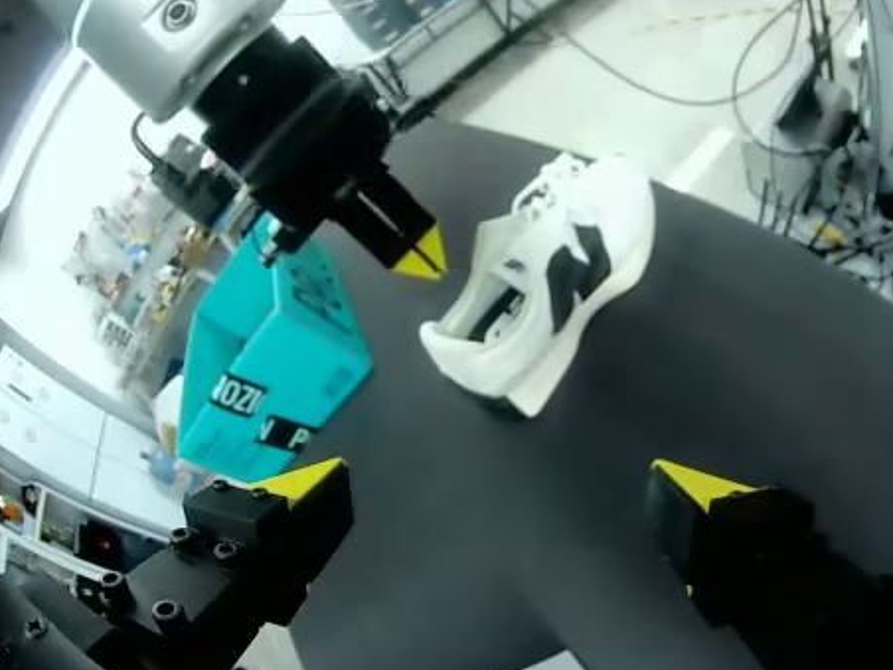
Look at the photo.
Question: Is the shoe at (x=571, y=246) down or up from the teal shoebox, going by the image?
Answer: up

Question: Please say whether the shoe is narrow enough for gripper fingers that open to 8 cm. Return a boolean.
Answer: false

Question: Imagine someone sliding the shoe over to the teal shoebox. Right or left, in the image?
Answer: left

